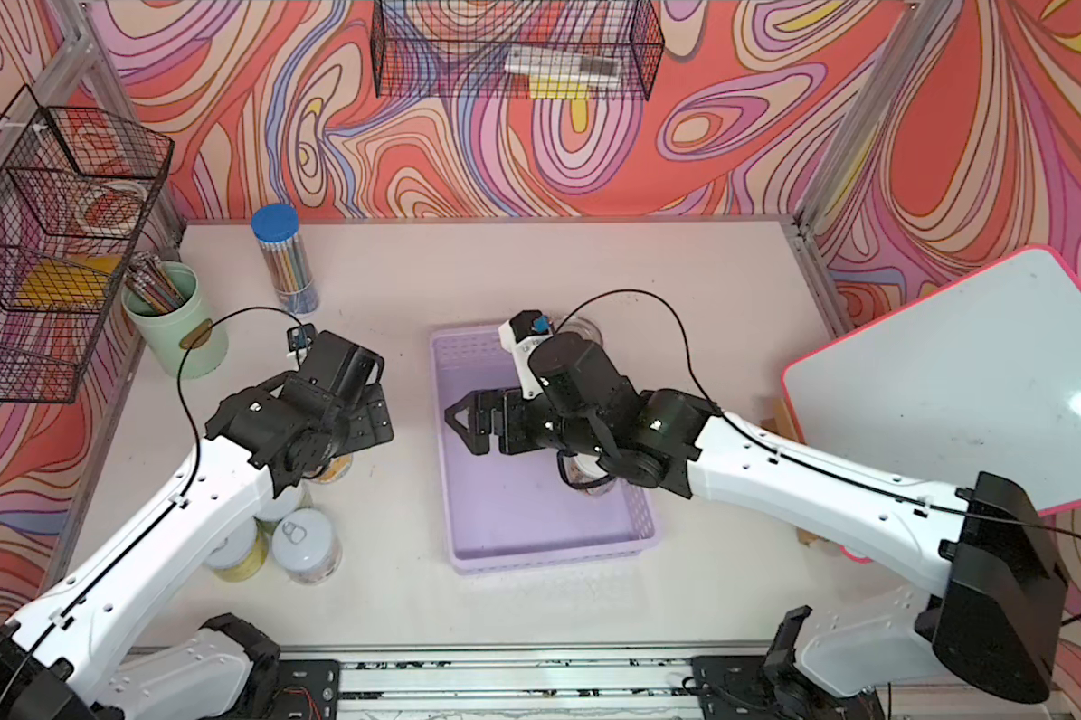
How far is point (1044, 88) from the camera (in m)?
0.759
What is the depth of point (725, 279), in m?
1.156
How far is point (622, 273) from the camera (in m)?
1.167
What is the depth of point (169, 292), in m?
0.949
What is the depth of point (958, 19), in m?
0.894
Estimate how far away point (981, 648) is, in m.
0.427
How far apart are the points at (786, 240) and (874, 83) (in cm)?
29.8
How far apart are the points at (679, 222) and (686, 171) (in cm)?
11.5
